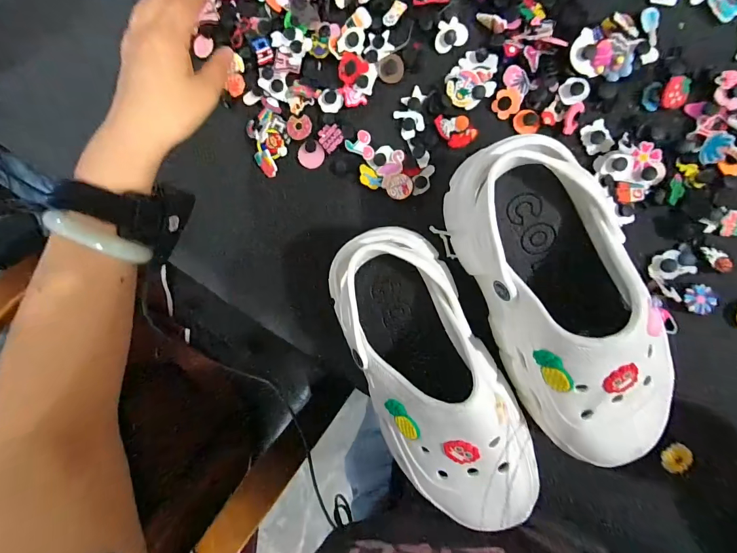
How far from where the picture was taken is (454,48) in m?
0.337

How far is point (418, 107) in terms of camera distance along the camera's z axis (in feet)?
1.114

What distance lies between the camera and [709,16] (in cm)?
30.2

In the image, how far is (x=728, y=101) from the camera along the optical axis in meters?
0.299

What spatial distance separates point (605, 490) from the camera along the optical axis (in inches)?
14.65

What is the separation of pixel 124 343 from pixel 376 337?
196 mm

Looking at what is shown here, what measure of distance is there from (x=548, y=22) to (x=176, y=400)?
87.7cm

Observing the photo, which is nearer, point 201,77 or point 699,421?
point 201,77

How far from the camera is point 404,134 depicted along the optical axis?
0.345 meters

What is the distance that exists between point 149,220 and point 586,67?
1.289ft

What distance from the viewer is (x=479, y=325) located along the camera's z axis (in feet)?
1.041

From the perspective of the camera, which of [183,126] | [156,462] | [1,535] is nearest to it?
[1,535]

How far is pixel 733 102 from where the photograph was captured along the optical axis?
0.298 metres

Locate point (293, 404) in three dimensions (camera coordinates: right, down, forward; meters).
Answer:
(-0.155, 0.266, 0.759)

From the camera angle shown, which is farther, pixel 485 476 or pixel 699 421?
pixel 699 421

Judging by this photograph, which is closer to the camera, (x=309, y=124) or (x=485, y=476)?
(x=485, y=476)

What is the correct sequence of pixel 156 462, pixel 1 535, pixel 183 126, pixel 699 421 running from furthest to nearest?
pixel 156 462 > pixel 699 421 > pixel 183 126 > pixel 1 535

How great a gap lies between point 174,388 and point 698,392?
0.855 metres

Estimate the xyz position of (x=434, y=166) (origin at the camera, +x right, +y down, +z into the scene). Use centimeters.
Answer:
(6.2, -10.3, 34.1)

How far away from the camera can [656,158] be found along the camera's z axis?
306mm

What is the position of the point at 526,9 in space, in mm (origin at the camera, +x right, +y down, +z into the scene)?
(139, -236, 322)

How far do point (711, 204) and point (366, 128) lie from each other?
300 millimetres

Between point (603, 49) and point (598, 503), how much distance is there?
1.412ft
